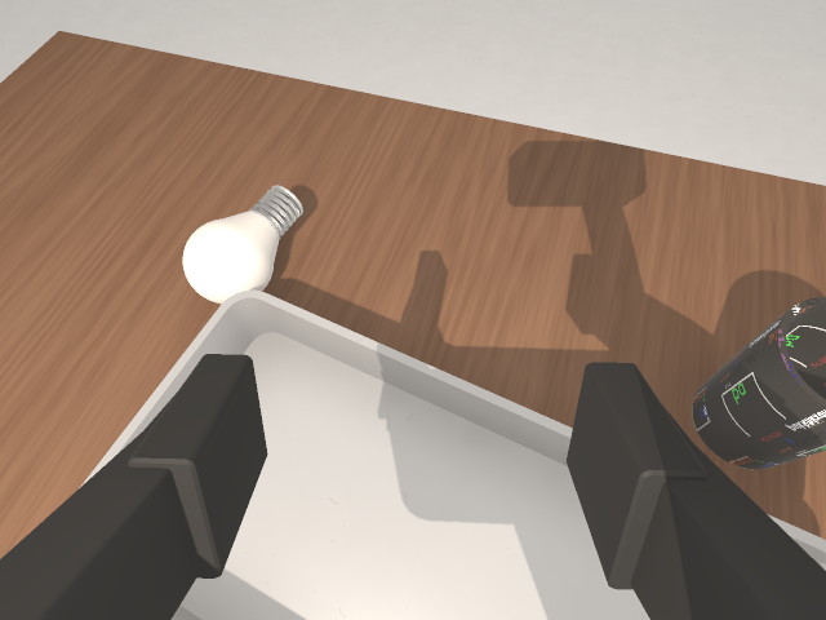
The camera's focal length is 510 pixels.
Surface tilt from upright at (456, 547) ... 90 deg
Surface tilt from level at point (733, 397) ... 89 deg
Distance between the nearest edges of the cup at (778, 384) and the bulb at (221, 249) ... 0.252 m
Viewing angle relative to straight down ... 30 deg
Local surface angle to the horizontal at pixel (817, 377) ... 88 deg
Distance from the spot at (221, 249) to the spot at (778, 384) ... 0.275 m
